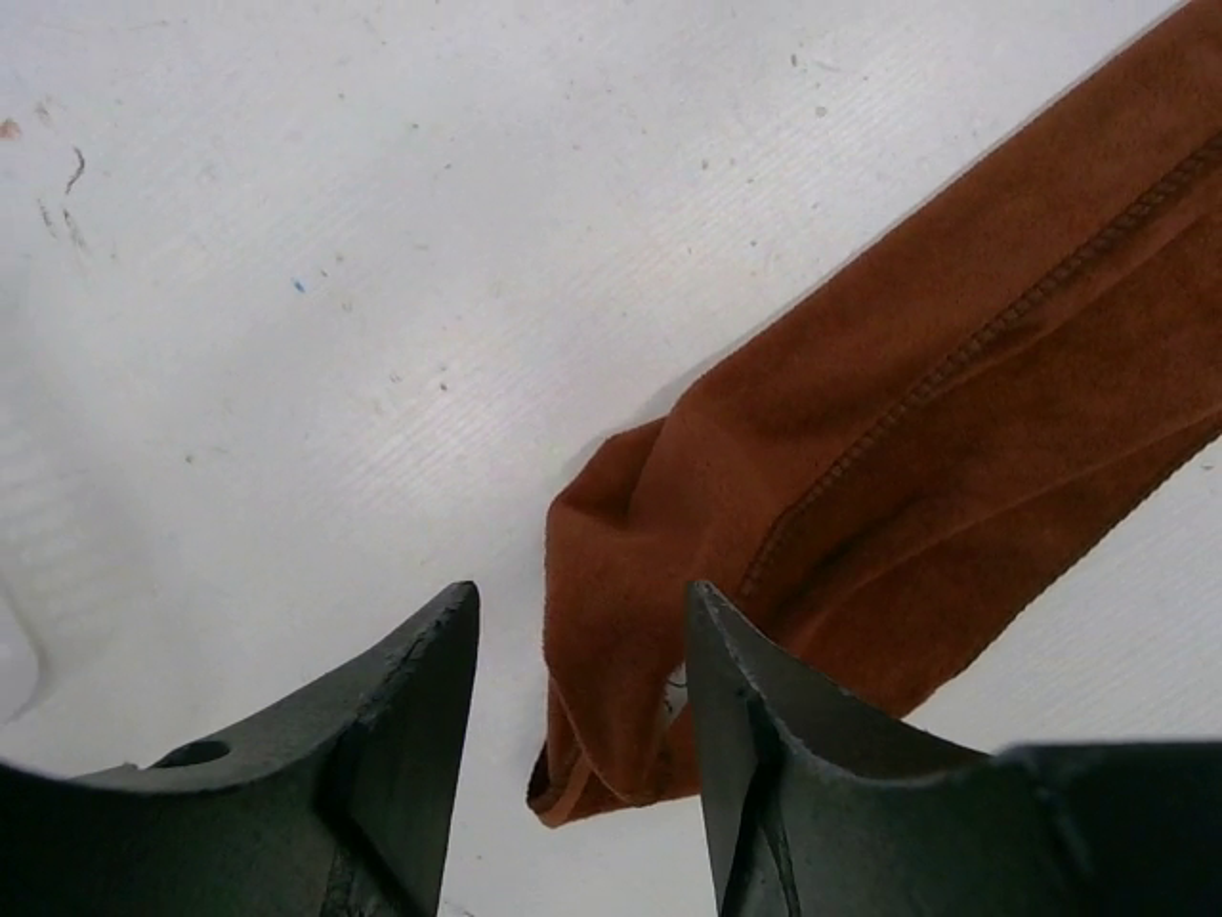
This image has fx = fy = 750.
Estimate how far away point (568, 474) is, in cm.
26.7
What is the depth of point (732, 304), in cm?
25.6
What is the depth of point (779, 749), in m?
0.071
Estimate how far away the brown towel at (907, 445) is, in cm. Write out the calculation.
Actual span ≈ 13.1 cm
Endpoints: (801, 304), (1027, 603)
Span in the image = √((1027 − 801)² + (603 − 304)²) = 375 px
Depth = focal length × actual span / span in the image = 750 × 13.1 / 375 = 26.2 cm
